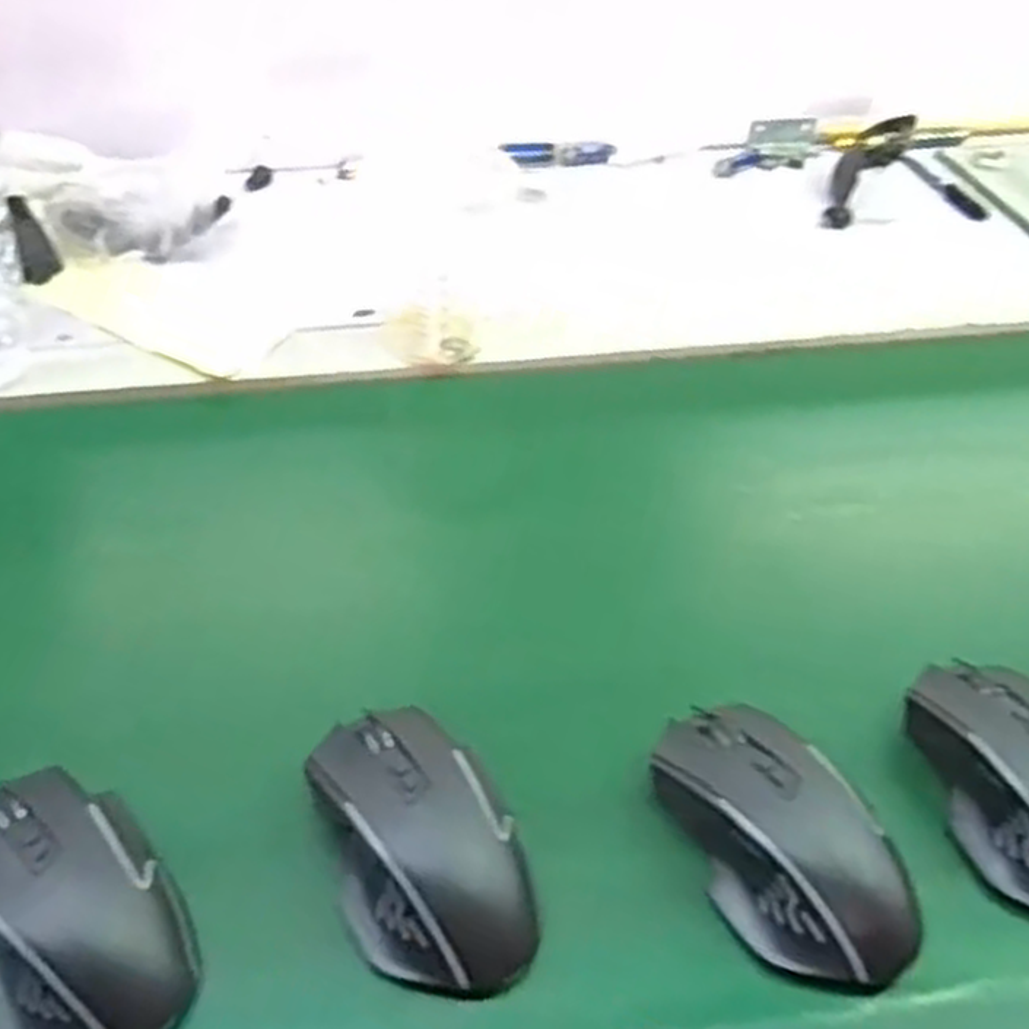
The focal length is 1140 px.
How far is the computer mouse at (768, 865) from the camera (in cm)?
45.3
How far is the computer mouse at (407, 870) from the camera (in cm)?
45.4
